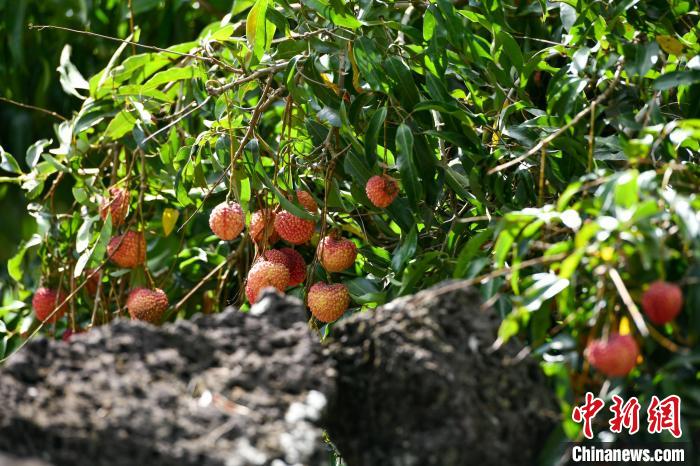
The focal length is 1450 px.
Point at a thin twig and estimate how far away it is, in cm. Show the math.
Position in the image: (127, 42)
Opposite edges: (31, 24), (229, 66)
Span in the image = √((229 - 31)² + (66 - 24)²) = 202 px
Actual span ≈ 19.5 cm
Distance = focal length × actual span / span in the image = 1450 × 19.5 / 202 = 140.0 cm
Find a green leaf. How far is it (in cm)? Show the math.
Position in the image: (408, 165)
Opposite edges: (401, 124), (415, 209)
Span in the image = √((415 - 401)² + (209 - 124)²) = 86 px
Actual span ≈ 7.2 cm
Distance = focal length × actual span / span in the image = 1450 × 7.2 / 86 = 121.4 cm
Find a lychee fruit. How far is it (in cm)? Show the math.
Position in the image: (613, 355)
Opposite edges: (586, 356), (638, 353)
Span in the image = √((638 - 586)² + (356 - 353)²) = 52 px
Actual span ≈ 3.4 cm
Distance = focal length × actual span / span in the image = 1450 × 3.4 / 52 = 94.8 cm
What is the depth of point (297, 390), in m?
0.958
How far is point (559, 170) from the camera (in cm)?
124.1
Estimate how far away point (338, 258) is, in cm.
127.9
